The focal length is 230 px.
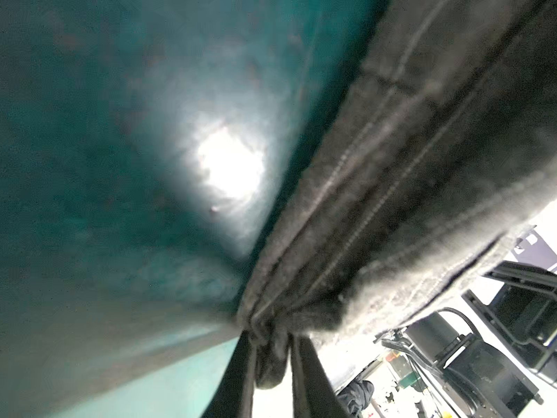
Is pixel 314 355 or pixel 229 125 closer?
pixel 229 125

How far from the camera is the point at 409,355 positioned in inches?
15.92

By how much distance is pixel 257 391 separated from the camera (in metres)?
0.15

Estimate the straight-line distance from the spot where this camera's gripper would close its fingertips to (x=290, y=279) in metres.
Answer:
0.03

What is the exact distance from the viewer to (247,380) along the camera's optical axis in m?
0.07

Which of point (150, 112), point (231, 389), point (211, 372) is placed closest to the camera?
point (150, 112)

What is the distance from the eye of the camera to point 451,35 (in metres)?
0.04

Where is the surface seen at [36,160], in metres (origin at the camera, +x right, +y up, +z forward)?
(-0.031, 0.006, 0.029)

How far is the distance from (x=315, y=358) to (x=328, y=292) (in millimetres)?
21

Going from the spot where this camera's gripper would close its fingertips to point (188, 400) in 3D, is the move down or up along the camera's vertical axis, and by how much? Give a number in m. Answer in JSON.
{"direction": "down", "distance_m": 0.033}

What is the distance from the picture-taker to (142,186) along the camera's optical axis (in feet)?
0.12

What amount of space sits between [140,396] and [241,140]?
9.3 centimetres

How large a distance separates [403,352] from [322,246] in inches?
16.73

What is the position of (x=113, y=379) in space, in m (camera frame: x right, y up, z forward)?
(-0.047, -0.045, 0.066)

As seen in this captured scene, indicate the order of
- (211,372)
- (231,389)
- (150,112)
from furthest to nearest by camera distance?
(211,372), (231,389), (150,112)

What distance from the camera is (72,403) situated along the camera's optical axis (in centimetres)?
6.3

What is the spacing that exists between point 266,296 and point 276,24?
7.0 centimetres

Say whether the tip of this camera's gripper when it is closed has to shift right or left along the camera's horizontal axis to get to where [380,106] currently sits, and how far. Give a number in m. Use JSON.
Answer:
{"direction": "right", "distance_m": 0.023}

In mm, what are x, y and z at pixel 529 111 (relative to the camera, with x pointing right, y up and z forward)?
(50, 18, 48)

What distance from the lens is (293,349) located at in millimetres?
82

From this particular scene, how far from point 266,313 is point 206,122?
6.9 centimetres

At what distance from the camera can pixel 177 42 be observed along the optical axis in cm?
3.0

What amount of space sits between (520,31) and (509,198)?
3.0cm

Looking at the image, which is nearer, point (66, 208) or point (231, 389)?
point (66, 208)

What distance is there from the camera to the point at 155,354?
0.07 meters

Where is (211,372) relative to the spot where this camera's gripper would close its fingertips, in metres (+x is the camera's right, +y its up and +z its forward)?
(-0.026, -0.017, 0.006)

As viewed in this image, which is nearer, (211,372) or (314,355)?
(314,355)
